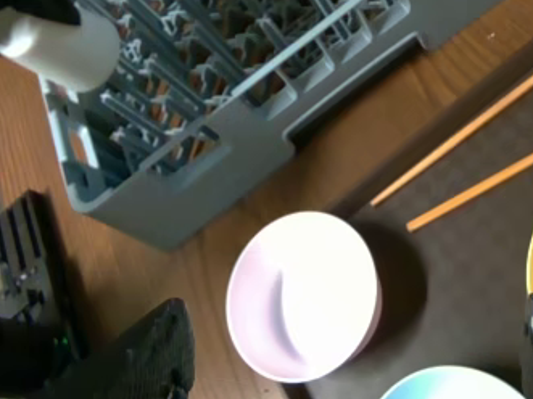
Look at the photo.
[request] Suppose a fan blew on the blue bowl at pixel <459, 383> from the side that faces away from the centre of the picture. Which way would it get pushed, left or right?
[reply] left
[request] If the image were rotated 180 degrees, which side would the blue bowl at pixel <459, 383> be on, left or right?
[reply] left
